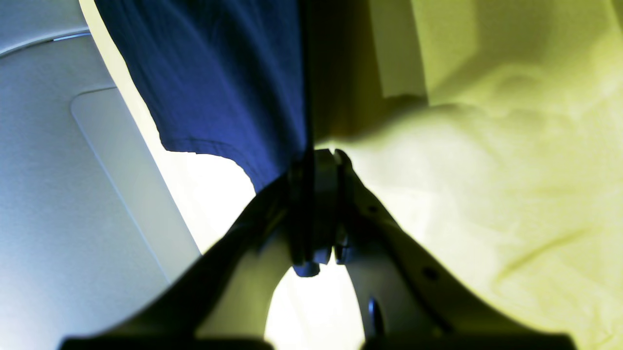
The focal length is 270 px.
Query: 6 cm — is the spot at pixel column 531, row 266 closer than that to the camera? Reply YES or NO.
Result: NO
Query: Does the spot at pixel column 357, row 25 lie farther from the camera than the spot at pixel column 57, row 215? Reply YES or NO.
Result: NO
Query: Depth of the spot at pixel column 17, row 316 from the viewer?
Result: Estimated at 49.1 cm.
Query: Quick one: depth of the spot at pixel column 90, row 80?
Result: It's roughly 52.8 cm from the lens.
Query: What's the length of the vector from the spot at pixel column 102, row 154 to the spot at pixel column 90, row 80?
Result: About 15.1 cm, straight-line.
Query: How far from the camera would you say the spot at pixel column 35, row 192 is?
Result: About 48.6 cm from the camera.
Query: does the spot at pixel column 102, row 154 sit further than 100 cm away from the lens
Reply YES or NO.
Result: NO
